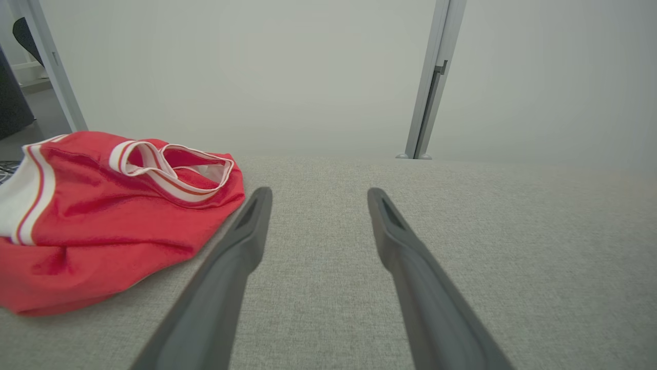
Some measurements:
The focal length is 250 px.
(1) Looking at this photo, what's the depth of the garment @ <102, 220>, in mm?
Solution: Around 203 mm.
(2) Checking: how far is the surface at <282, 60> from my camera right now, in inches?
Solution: It's 25.2 in away.
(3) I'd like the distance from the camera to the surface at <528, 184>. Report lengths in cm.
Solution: Depth: 36.4 cm.
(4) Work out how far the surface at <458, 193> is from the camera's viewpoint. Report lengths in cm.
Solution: Looks like 33.7 cm.
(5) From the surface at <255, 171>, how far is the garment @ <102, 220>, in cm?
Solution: It's about 20.7 cm.
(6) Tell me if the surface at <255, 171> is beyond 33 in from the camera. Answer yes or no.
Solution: no
